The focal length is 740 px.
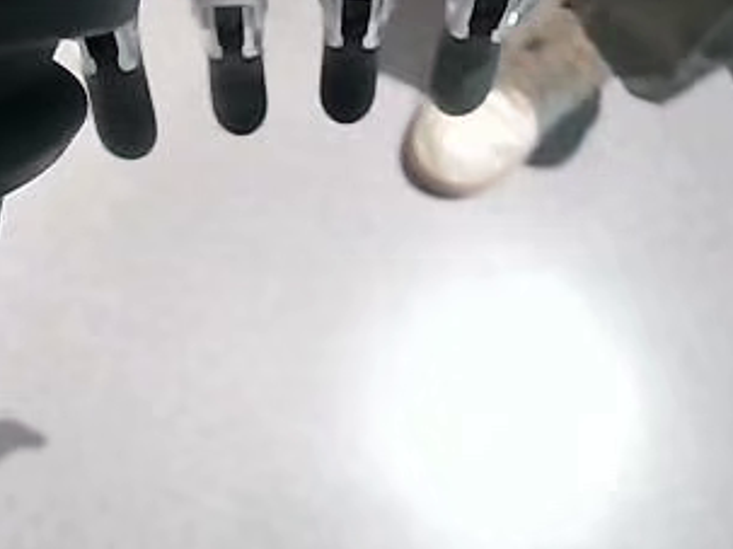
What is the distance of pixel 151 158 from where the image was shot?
604mm

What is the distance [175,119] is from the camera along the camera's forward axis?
61.4 centimetres

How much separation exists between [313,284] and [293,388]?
0.273 ft

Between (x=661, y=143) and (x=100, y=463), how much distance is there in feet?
1.727

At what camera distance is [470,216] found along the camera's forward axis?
620 mm

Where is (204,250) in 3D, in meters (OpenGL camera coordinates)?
(-0.132, 0.020, -0.592)

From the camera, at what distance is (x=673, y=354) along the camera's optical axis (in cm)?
61.2

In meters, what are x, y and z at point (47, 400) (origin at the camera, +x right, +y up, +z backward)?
(-0.245, -0.097, -0.555)

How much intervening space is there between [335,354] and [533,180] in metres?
0.222

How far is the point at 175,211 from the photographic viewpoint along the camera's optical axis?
1.956ft

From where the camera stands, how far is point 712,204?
64.4 centimetres

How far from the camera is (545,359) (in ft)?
1.969

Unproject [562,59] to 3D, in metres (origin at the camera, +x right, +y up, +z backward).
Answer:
(0.146, 0.162, -0.563)

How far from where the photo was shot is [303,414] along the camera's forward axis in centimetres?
57.2

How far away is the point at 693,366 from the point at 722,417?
0.042 m

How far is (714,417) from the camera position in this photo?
0.604 metres

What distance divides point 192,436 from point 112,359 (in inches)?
3.42

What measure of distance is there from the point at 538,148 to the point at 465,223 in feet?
0.306
